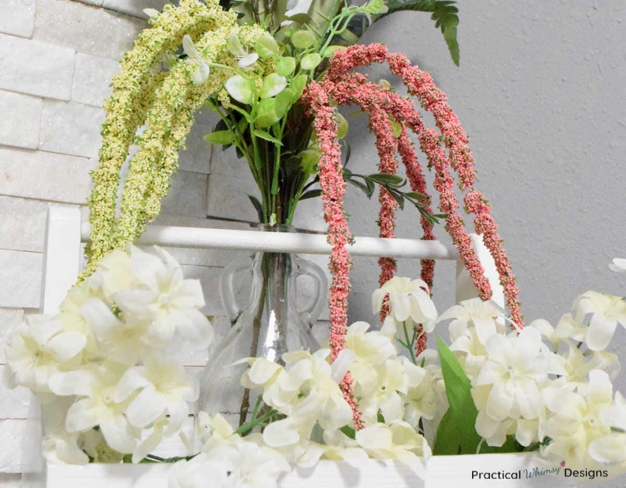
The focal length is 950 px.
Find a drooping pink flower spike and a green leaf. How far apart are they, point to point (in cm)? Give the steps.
Drooping pink flower spike: pixel (335, 230), depth ≈ 72.0 cm
Green leaf: pixel (459, 398), depth ≈ 72.0 cm
Offset in the image plane ≈ 15.8 cm
Depth offset = 72.0 − 72.0 = 0.0 cm
Straight-line distance = √(offset in the image plane² + depth offset²) = √(15.8² + 0.0²) = 15.8 cm
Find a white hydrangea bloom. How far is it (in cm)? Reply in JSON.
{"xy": [509, 382], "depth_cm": 67.4}
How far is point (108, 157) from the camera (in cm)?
72.2
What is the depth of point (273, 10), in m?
0.976
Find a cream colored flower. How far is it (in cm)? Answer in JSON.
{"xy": [165, 299], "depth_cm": 60.4}
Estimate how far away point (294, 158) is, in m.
0.890
